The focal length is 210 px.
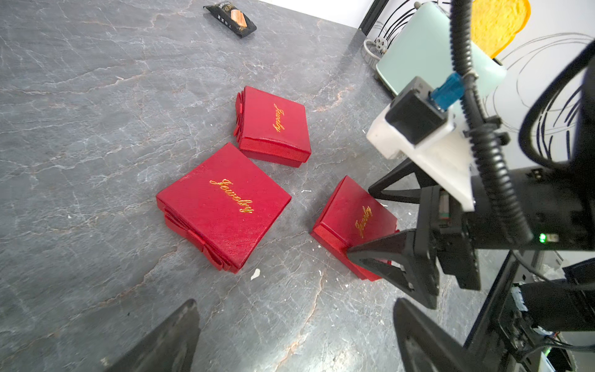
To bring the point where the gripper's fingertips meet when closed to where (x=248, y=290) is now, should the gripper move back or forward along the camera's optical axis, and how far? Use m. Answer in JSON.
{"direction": "forward", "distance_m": 0.094}

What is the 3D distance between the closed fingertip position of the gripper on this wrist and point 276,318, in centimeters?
11.2

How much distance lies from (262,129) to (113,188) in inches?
5.84

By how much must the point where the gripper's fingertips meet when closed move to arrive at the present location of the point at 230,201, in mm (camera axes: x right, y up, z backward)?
(-57, 39, -88)

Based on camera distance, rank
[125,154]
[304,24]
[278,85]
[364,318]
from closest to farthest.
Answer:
[125,154] → [364,318] → [278,85] → [304,24]

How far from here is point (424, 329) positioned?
0.239ft

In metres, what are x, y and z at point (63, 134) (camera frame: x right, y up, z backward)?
(-0.209, 0.045, -0.187)

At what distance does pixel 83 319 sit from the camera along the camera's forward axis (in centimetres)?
14.0

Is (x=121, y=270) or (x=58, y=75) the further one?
(x=58, y=75)

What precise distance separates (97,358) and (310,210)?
0.209m

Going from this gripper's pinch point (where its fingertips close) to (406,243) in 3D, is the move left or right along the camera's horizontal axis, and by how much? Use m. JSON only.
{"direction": "right", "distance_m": 0.082}

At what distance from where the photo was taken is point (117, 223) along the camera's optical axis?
0.565 ft

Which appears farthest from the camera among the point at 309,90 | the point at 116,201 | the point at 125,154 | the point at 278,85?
the point at 309,90

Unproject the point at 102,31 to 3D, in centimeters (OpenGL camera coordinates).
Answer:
(-24.0, 18.2, -25.8)

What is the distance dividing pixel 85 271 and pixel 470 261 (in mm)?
277

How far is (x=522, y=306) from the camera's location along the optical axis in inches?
12.59

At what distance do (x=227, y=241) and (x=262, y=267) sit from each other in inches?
2.15

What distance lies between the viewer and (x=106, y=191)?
18.0 centimetres

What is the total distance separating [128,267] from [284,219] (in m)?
0.143

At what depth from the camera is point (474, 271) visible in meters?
0.152

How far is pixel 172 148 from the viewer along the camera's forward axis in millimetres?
224

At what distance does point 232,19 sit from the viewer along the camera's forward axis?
37.0cm

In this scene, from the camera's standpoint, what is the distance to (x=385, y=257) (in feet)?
0.556

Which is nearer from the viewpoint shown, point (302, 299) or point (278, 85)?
point (302, 299)

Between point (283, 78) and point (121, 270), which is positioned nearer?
point (121, 270)

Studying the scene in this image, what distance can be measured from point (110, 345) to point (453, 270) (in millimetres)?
249

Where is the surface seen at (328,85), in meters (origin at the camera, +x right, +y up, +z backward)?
(0.069, 0.200, -0.434)
